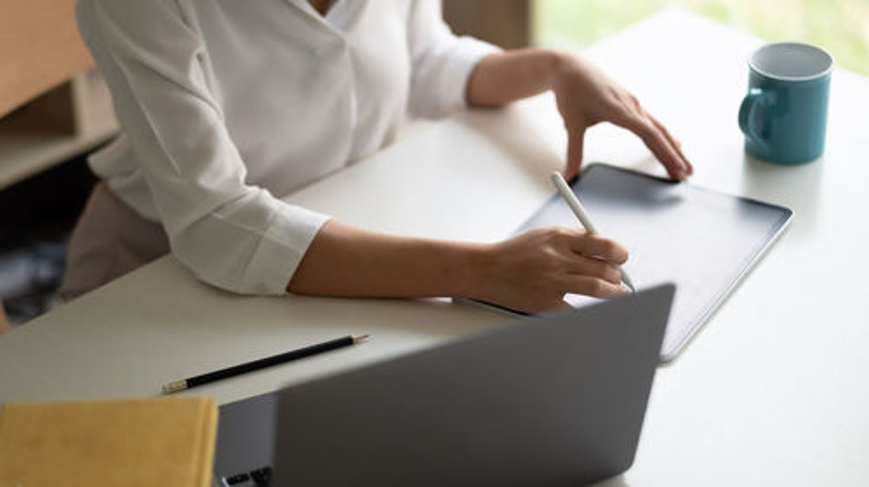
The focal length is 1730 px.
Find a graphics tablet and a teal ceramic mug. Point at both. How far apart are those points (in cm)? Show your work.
Graphics tablet: pixel (673, 237), depth ≈ 162.2 cm
Teal ceramic mug: pixel (786, 103), depth ≈ 168.8 cm
Difference across the image ≈ 17.7 cm
Depth difference = 168.8 − 162.2 = 6.6 cm
Straight-line distance = √(difference across the image² + depth difference²) = √(17.7² + 6.6²) = 18.9 cm
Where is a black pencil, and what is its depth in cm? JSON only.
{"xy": [261, 364], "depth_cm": 148.4}
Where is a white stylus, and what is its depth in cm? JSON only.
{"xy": [581, 214], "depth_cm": 155.8}
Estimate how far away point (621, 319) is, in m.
1.275
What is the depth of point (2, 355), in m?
1.517
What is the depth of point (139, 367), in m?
1.494
